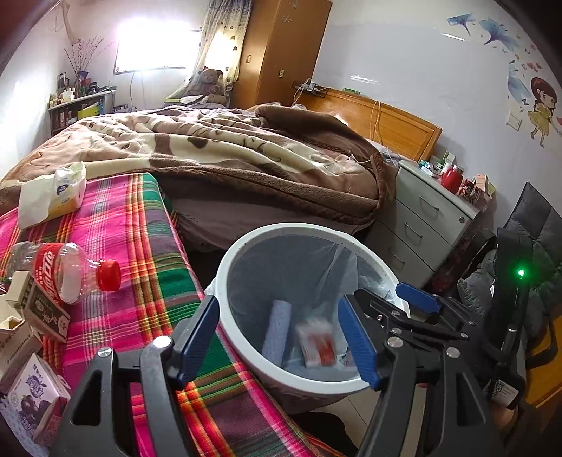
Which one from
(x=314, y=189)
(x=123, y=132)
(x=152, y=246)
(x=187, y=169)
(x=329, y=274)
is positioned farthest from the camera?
(x=123, y=132)

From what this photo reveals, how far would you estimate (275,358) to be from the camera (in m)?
0.26

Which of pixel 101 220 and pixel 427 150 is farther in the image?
pixel 427 150

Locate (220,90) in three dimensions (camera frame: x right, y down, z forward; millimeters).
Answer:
(-643, -1723, 1943)

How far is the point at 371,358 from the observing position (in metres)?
0.07

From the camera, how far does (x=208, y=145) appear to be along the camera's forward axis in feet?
2.02

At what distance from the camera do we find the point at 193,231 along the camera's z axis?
0.49m

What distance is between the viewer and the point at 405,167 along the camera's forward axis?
749 mm

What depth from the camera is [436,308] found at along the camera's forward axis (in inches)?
6.70

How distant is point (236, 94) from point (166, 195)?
89.53 inches

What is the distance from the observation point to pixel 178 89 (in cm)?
181.9

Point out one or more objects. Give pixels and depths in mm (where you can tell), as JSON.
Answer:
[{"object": "blurred red-and-white carton", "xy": [316, 341]}, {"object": "red cap", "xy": [109, 276], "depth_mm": 149}, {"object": "tissue pack", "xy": [56, 197]}, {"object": "grey-blue roll", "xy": [279, 327], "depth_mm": 297}, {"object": "brown blanket", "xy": [228, 154], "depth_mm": 615}, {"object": "white trash bin", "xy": [225, 267], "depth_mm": 232}]

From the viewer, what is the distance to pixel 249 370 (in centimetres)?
16.0

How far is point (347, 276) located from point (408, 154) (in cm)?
110.2

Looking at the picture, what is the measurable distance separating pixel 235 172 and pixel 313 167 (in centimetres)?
31.1

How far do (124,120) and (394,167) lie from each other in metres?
1.45

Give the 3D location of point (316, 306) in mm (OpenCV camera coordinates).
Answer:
(66, 109, 358)

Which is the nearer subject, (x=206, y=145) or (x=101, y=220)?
(x=101, y=220)
